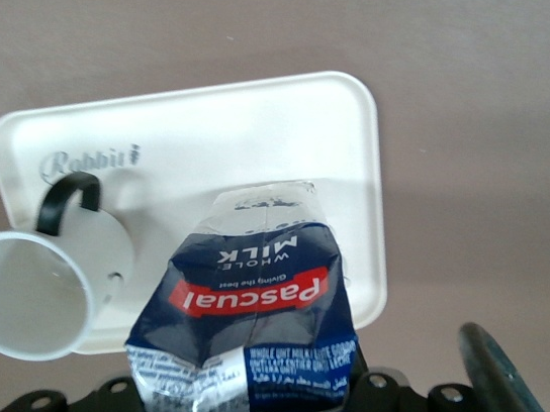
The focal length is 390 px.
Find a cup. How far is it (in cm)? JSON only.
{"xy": [35, 287], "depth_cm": 31.4}
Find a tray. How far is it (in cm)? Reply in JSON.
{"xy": [164, 152], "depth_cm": 31.6}
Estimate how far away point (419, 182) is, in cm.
32.3
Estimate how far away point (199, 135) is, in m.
0.31
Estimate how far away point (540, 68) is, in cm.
29.7
